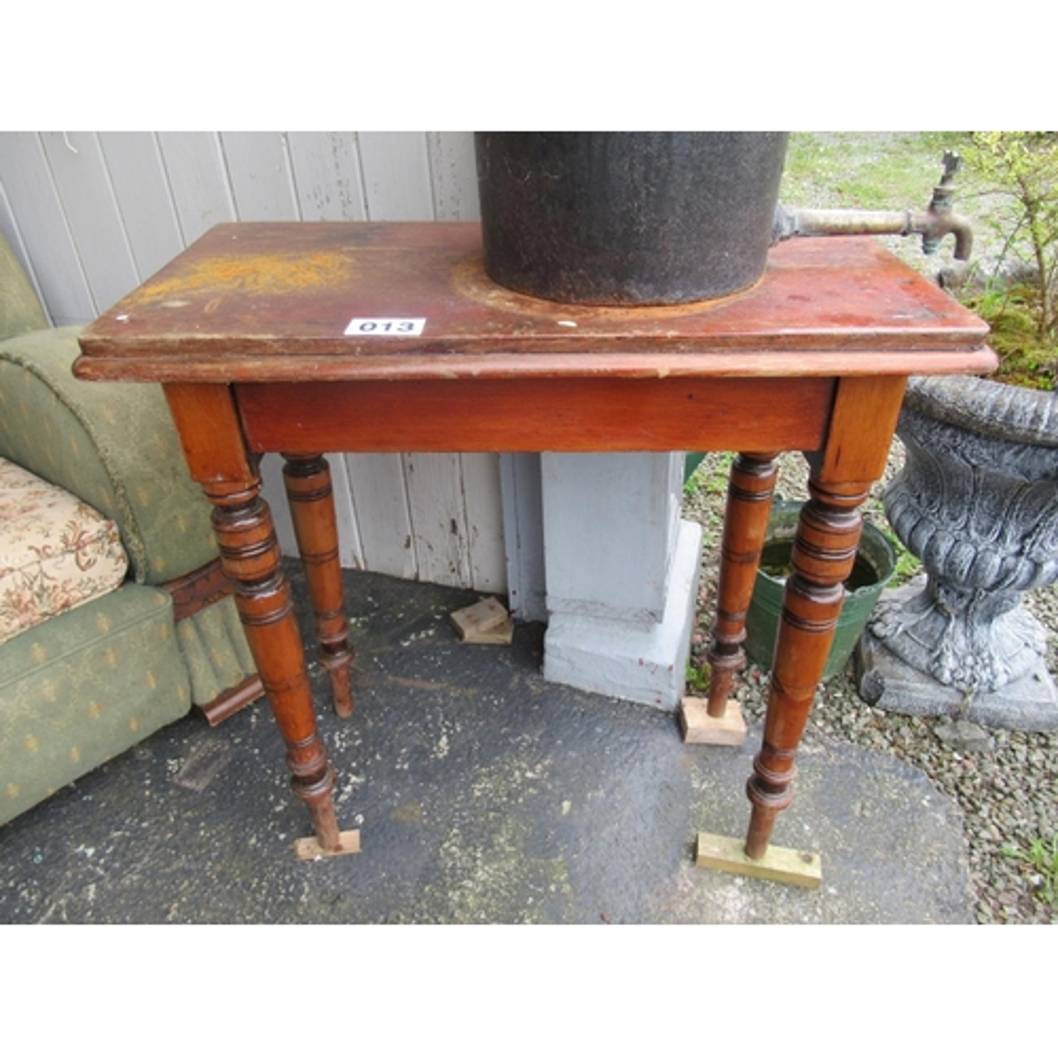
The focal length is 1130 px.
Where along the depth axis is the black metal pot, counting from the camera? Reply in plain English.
The camera is 100.6 cm from the black metal pot.

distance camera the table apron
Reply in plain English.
103.5 cm, roughly.

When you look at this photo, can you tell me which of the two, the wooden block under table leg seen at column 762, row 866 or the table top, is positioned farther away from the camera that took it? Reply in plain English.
It would be the wooden block under table leg.

